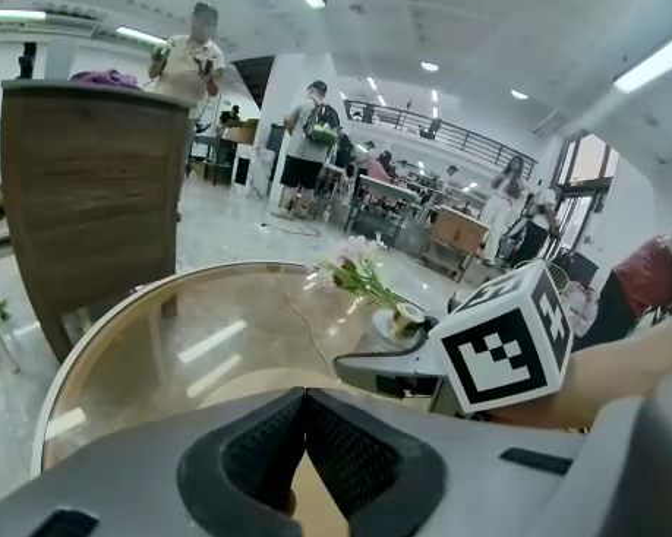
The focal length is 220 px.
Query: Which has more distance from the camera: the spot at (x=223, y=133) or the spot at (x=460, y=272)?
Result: the spot at (x=223, y=133)
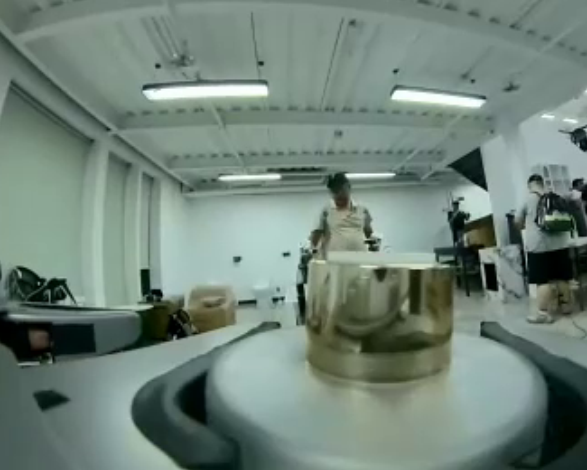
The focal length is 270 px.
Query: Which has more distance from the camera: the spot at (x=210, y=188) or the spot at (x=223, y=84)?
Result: the spot at (x=210, y=188)
